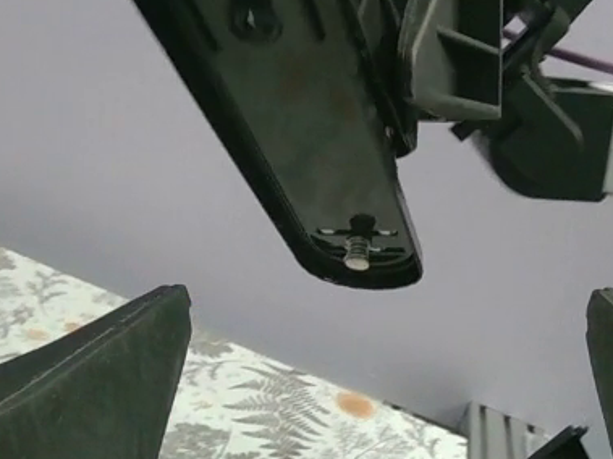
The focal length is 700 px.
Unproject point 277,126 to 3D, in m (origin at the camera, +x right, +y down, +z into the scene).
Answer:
(-0.005, -0.021, 0.144)

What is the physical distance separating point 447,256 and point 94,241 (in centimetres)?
40.2

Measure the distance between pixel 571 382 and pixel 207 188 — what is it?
46.7 centimetres

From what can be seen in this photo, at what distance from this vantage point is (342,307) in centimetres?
79.7

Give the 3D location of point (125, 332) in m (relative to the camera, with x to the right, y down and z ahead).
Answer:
(-0.030, 0.017, 0.121)

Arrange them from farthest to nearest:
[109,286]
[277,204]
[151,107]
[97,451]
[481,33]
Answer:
[109,286]
[151,107]
[481,33]
[277,204]
[97,451]

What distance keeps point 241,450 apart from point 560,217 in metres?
0.40

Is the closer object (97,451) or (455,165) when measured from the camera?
(97,451)

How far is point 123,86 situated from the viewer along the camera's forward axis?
0.78 metres

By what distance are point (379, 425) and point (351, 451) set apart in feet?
0.21

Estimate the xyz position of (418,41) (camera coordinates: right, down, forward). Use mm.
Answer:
(30, -50, 181)

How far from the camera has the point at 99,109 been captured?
79.0 cm

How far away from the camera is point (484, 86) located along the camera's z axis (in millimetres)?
237

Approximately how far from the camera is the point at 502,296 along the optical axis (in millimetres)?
757

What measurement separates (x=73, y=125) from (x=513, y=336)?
543 millimetres

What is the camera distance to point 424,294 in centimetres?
77.4

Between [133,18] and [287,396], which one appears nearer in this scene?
[287,396]

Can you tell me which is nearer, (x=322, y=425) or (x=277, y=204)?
(x=277, y=204)

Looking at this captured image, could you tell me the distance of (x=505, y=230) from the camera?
737mm

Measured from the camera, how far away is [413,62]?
0.575ft

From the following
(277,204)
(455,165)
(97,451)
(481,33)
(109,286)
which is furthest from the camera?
(109,286)

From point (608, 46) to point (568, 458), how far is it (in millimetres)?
424

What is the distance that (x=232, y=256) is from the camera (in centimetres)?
80.5
